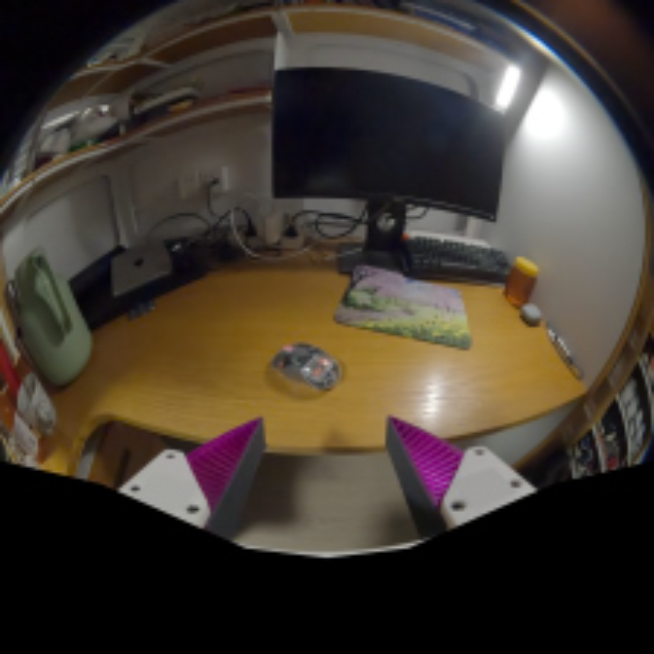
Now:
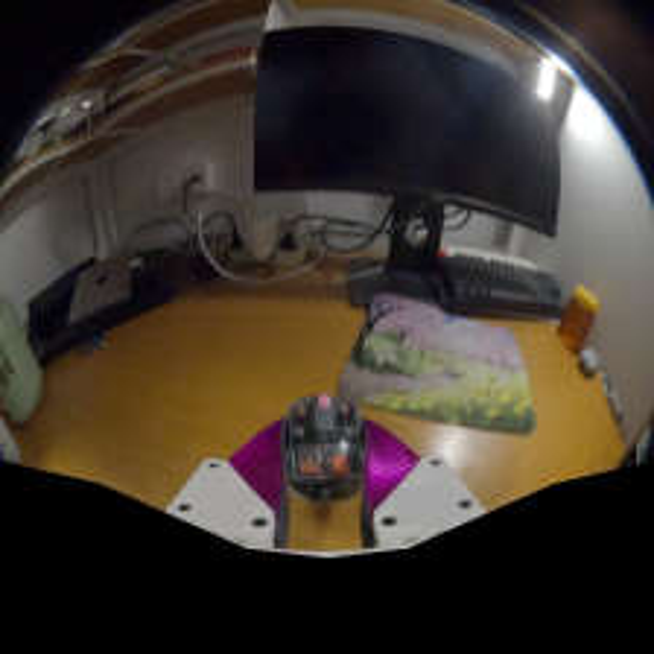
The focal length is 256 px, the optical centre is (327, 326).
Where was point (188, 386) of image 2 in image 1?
[236, 323]
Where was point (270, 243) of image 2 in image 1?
[278, 232]
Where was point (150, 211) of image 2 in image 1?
[171, 207]
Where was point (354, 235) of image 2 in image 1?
[340, 225]
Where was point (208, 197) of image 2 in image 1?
[224, 195]
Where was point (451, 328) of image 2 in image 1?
[409, 286]
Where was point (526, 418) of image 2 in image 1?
[464, 340]
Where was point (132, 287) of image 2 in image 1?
[173, 266]
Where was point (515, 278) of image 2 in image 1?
[464, 253]
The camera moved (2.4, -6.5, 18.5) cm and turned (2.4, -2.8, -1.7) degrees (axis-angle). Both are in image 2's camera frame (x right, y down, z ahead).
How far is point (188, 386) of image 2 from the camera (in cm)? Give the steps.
In image 1: (236, 323)
Lens distortion: too large to triangulate
Depth ≈ 27.1 cm
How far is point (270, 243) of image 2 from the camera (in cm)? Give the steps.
In image 1: (278, 232)
Lens distortion: small
Without the rotation = (278, 232) rotated by (-2.4, 2.8, 1.7) degrees = (294, 243)
Shift in x = 294 - 270 = 24 px
Pixels from centre = 294 - 327 = -33 px
Depth = (focal length * move right - pixels from centre * move ahead) / shift = (256 * 2.4 - (-33) * 18.5) / 24 = (614.4 - (-610.5)) / 24 = 1224.9 / 24 = 51.0 cm
